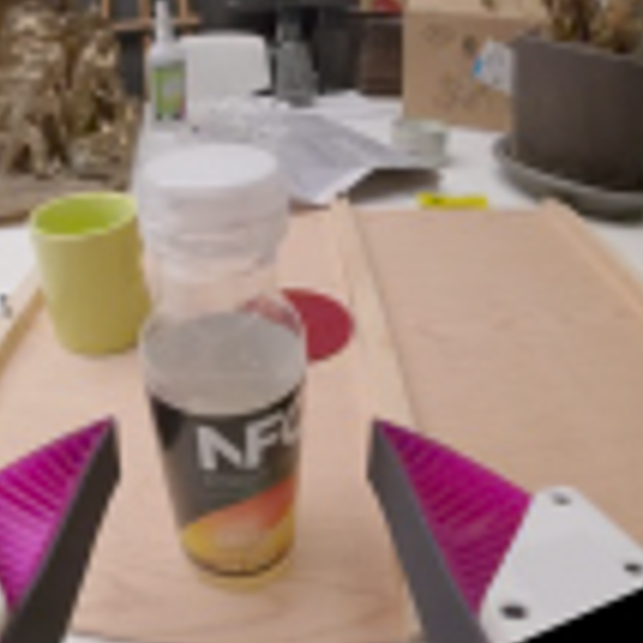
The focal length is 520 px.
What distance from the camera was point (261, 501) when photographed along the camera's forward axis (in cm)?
18.2

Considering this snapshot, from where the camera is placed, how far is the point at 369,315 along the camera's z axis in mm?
388

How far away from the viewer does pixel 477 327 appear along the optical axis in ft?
1.323

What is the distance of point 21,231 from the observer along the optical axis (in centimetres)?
51.8

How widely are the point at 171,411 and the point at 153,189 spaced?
0.229 feet

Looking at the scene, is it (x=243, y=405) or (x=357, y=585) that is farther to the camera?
(x=357, y=585)

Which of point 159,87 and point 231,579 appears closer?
point 231,579

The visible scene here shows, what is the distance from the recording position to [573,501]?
0.105 meters

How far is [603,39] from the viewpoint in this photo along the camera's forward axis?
0.530m

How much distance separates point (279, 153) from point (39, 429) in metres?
0.543

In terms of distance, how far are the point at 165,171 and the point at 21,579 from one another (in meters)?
0.102

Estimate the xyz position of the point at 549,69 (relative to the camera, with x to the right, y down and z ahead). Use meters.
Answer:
(0.292, -0.291, 0.545)

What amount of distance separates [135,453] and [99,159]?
40.8 centimetres

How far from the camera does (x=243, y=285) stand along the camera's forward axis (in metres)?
0.139

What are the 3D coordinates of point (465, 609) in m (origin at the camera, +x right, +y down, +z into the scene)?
(0.026, 0.051, 0.078)

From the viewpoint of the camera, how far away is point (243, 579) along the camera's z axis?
21.4cm

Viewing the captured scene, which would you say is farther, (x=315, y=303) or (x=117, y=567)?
(x=315, y=303)
